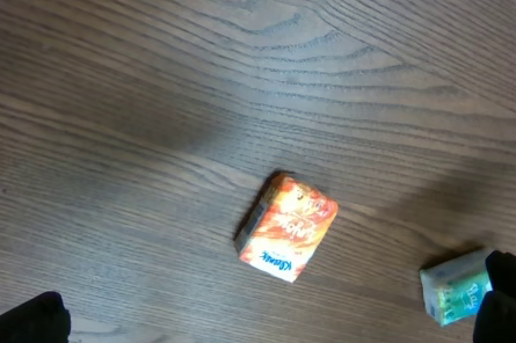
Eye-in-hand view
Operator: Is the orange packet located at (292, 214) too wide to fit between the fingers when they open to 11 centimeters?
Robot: nope
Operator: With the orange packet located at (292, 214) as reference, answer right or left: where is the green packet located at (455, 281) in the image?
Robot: right
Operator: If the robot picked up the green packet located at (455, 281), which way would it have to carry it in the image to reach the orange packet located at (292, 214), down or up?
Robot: up
